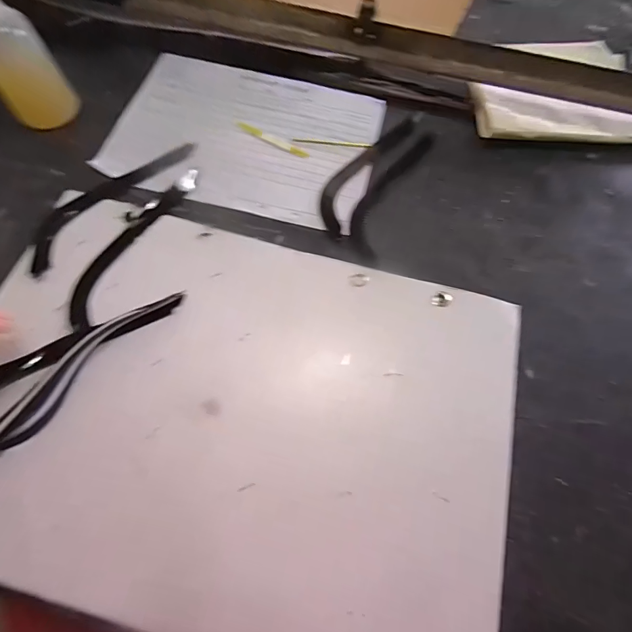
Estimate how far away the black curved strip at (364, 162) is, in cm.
41.9
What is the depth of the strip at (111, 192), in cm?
38.0
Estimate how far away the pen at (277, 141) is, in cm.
42.2
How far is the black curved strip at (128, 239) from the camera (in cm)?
36.4
